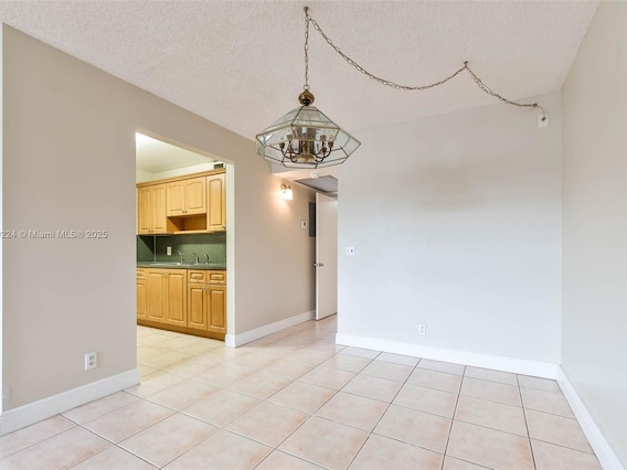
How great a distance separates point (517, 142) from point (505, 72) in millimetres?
731

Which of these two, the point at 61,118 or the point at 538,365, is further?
the point at 538,365

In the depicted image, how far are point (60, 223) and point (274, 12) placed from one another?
203cm

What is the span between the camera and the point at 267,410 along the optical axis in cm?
226

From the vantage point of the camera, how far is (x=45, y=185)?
2.20 m

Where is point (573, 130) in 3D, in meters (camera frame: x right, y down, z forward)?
(2.00, -0.80, 2.38)

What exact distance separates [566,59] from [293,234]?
358 cm

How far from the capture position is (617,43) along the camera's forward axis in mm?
1557

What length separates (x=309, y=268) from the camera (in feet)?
17.1

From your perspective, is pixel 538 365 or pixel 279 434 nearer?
pixel 279 434

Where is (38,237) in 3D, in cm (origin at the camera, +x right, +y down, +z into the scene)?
(-185, 2, 215)

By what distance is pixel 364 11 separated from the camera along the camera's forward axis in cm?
186

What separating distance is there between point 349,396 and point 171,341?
2.59 metres

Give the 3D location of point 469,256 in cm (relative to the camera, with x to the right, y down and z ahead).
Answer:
(156, 21, 311)

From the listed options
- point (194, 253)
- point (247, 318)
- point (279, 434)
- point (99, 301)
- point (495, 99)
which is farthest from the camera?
point (194, 253)

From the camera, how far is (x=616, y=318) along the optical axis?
5.09 feet

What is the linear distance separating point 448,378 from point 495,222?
1.53m

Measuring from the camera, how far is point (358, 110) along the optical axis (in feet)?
10.6

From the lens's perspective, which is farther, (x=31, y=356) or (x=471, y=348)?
(x=471, y=348)

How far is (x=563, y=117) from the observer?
269cm

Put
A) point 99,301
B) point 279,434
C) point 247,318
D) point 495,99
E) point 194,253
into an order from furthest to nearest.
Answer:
point 194,253
point 247,318
point 495,99
point 99,301
point 279,434

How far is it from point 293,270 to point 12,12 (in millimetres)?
3725

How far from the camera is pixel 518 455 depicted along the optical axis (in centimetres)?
175
